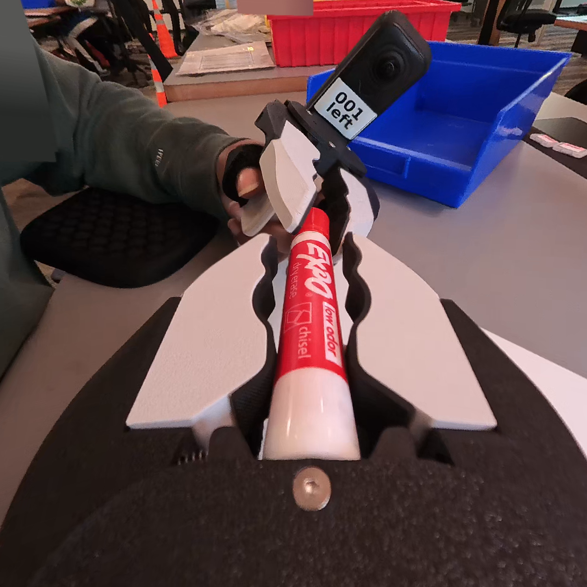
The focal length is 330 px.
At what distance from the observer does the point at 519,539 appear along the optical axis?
4.6 centimetres

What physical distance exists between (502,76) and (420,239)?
1.135ft

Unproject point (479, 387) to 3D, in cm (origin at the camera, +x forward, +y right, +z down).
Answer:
(6.9, 3.9, 1.9)

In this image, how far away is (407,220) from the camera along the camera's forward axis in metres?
0.32

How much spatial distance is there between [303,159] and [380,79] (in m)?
0.10

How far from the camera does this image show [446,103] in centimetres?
50.1

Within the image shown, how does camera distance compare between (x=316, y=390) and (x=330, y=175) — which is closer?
(x=316, y=390)

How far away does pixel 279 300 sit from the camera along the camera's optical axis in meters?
0.26

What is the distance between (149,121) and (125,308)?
186 millimetres

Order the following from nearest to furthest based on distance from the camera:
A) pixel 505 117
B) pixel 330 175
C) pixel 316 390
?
pixel 316 390, pixel 330 175, pixel 505 117

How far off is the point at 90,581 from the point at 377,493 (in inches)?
1.52

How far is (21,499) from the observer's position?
5.8cm

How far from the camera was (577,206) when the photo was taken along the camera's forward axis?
0.32 m

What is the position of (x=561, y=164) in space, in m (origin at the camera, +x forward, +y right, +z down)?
(0.381, 0.344, -0.166)

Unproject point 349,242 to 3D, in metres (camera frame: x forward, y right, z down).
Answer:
(0.117, 0.021, -0.019)

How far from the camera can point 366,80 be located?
0.678 ft

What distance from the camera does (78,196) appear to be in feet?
1.19

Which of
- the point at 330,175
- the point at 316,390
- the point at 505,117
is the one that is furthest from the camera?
the point at 505,117

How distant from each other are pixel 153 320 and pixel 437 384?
7.1cm

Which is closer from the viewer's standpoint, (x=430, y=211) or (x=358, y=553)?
(x=358, y=553)

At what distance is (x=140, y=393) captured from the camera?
72 mm

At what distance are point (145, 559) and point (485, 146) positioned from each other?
1.083 feet
